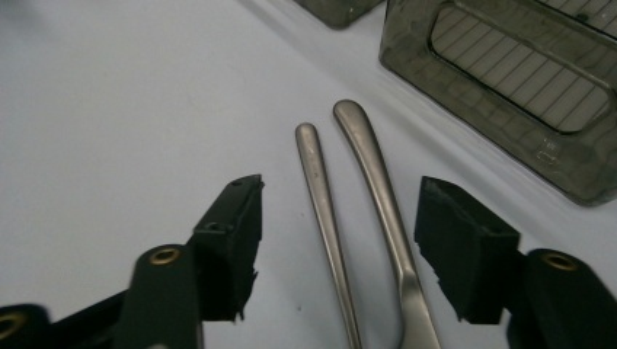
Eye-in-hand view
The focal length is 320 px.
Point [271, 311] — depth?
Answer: 14.7cm
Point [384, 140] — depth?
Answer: 18.4cm
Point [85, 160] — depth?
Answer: 19.2cm
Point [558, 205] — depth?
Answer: 16.0cm
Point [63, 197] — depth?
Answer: 18.2cm
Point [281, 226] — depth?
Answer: 16.5cm
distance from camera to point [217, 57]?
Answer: 22.3cm
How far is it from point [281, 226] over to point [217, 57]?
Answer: 13.3cm
